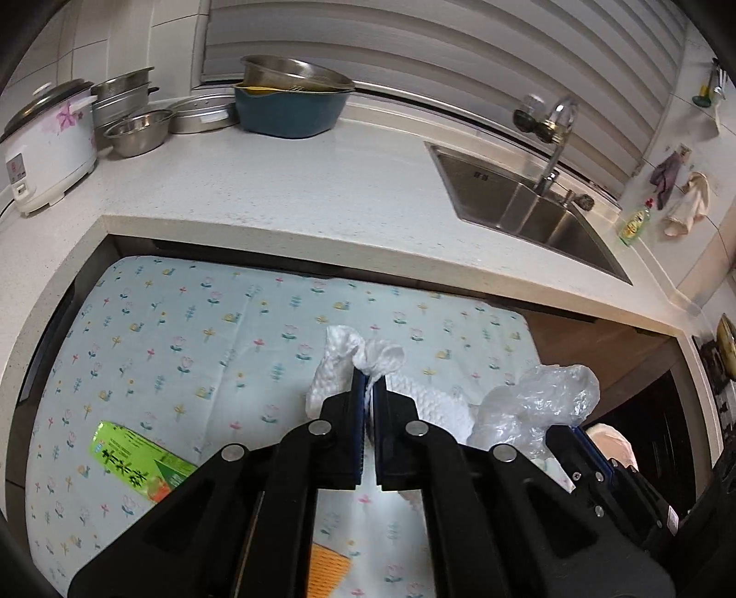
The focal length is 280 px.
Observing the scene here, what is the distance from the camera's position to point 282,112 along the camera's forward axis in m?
0.46

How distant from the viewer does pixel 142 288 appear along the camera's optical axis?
0.30 m

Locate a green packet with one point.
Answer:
(137, 460)

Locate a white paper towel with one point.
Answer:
(364, 357)

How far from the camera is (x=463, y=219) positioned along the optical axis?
43.0 centimetres

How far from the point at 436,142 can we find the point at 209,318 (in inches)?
29.56

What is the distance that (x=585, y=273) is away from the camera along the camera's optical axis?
44.1cm

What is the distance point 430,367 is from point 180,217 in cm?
36.3

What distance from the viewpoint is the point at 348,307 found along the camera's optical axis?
35.0 cm

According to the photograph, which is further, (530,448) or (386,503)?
(386,503)

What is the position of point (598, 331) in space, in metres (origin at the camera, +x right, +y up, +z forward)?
(0.530, -0.077, 0.494)

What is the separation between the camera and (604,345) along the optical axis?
54.7 centimetres

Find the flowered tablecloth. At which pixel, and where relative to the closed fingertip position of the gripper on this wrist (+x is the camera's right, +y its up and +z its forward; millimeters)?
[183,331], offset (-215, -3, 147)

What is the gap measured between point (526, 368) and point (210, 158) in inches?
24.44

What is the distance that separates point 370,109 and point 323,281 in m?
0.59

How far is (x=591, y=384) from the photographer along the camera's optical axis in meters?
0.13

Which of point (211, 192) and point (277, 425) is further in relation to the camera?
point (211, 192)

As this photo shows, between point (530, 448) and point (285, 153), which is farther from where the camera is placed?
point (285, 153)

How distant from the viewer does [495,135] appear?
0.72 metres

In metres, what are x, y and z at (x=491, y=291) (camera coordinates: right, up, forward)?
(0.175, 0.010, 0.382)
